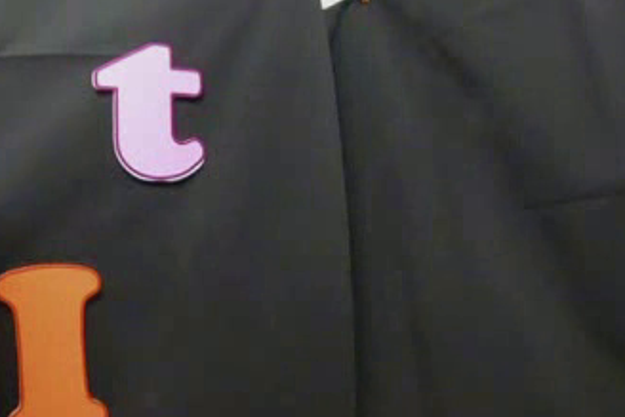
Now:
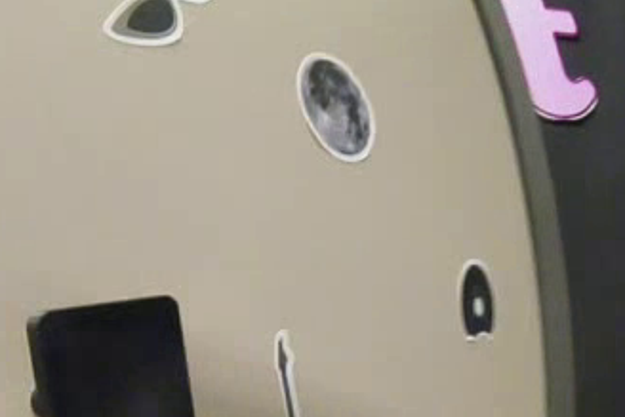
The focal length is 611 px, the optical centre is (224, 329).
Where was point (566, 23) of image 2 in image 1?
[190, 84]
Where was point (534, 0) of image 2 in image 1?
[160, 61]
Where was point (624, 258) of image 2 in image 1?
[197, 311]
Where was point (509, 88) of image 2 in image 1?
out of view
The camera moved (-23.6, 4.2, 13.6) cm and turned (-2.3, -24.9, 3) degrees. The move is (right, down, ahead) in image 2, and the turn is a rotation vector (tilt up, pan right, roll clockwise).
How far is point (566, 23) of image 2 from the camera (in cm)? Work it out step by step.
In image 1: (190, 84)
Lens distortion: too large to triangulate
Depth by eye ~ 78.6 cm
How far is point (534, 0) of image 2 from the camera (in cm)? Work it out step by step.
In image 1: (160, 61)
Lens distortion: too large to triangulate
Depth by eye ~ 79.0 cm
